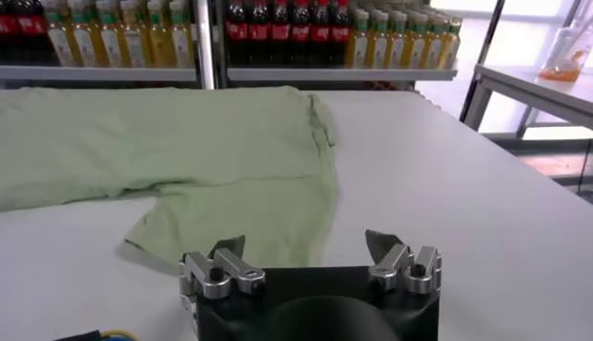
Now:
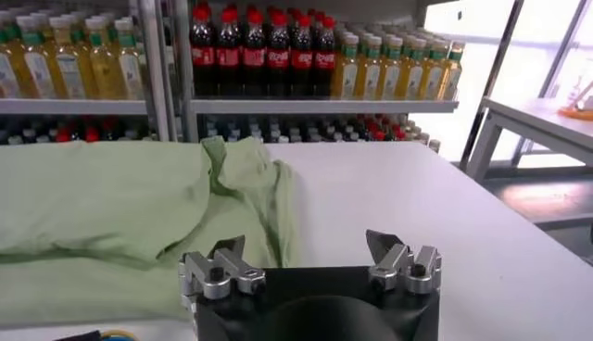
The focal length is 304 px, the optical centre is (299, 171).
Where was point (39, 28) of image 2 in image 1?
[111, 10]
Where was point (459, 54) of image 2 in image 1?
[457, 27]
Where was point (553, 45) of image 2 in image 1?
[559, 20]
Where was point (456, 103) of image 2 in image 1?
[455, 71]
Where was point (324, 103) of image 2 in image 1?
[339, 71]
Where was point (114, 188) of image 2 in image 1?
[205, 110]
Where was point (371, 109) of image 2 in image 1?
[379, 77]
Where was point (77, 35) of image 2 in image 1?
[139, 15]
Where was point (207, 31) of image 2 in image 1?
[242, 10]
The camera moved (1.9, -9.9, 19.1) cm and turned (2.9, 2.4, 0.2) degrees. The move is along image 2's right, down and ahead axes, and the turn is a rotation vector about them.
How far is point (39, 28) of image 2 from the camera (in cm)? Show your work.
In image 1: (111, 10)
Lens distortion: small
Corrected for the turn = (111, 10) rotated by (-2.9, -2.4, -0.2) degrees = (97, 26)
Disparity in x = 97 − 39 = 58 px
Pixels from centre = 97 − 299 = -202 px
Depth = (focal length × move right − pixels from centre × move ahead) / disparity = (304 × 1.9 − (-202) × 19.1) / 58 = (577.6 − (-3858.2)) / 58 = 4435.8 / 58 = 76.5 cm
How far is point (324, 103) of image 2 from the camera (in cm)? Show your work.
In image 1: (339, 71)
Lens distortion: small
Corrected for the turn = (339, 71) rotated by (-2.9, -2.4, -0.2) degrees = (325, 88)
Disparity in y = 88 − 103 = -15 px
Pixels from centre = 88 − 171 = -83 px
Depth = (focal length × move down − pixels from centre × move ahead) / disparity = (304 × (-9.9) − (-83) × 19.1) / (-15) = (-3009.6 − (-1585.3)) / (-15) = -1424.3 / (-15) = 95.0 cm
